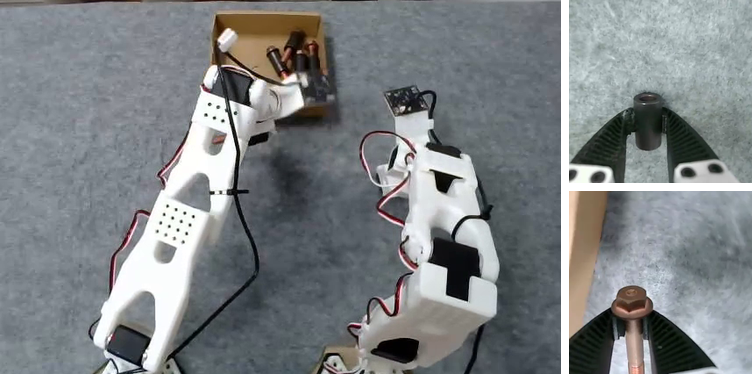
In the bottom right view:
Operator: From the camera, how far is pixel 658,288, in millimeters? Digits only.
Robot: 166
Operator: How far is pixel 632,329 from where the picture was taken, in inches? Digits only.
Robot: 4.7
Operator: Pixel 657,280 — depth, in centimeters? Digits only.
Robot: 16.4
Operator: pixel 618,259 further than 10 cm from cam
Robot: yes
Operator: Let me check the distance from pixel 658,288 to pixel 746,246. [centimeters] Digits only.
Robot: 6.5
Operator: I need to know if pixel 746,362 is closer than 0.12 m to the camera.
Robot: no
